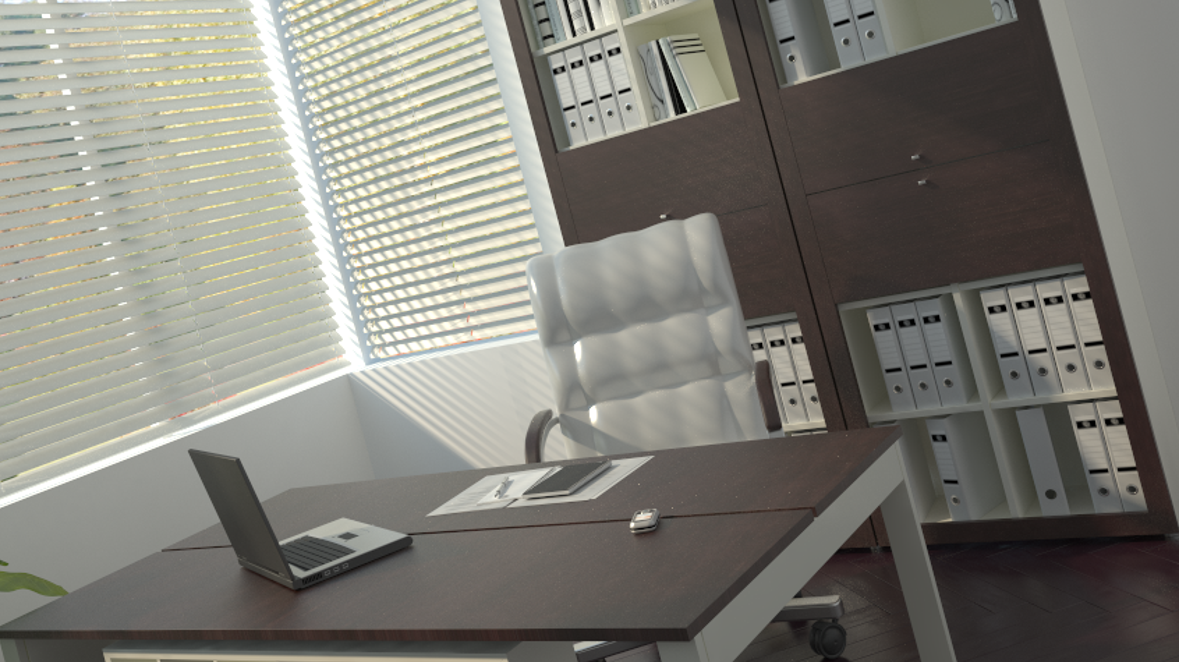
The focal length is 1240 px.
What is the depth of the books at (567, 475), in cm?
274.8
